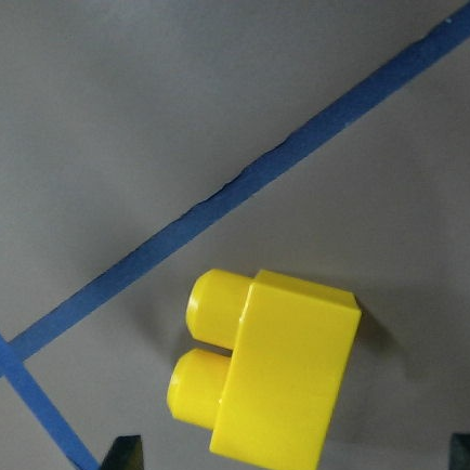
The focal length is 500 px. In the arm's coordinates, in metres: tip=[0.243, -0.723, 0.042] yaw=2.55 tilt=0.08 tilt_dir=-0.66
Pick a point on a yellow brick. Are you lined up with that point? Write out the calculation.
Yellow brick: at (273, 373)
Where the gripper would land: (298, 429)
Offset right in the image ≈ -0.008 m
Offset up in the image ≈ 0.020 m
Image right, in the arm's axes = (cos(yaw), sin(yaw)) = (cos(2.55), sin(2.55)) = (-0.830, 0.558)
Image up, in the arm's axes = (-sin(yaw), cos(yaw)) = (-0.558, -0.830)
Move = offset right · image right + offset up · image up = -0.008 · (-0.830, 0.558) + 0.020 · (-0.558, -0.830) = (-0.005, -0.021) m
Target = tip + move = (0.243, -0.723) + (-0.005, -0.021) = (0.238, -0.744) m
Length of the move = √((-0.005)² + (-0.021)²) = 0.022 m
Lined up (within 0.02 m)? 0.022 ≥ 0.02, so no
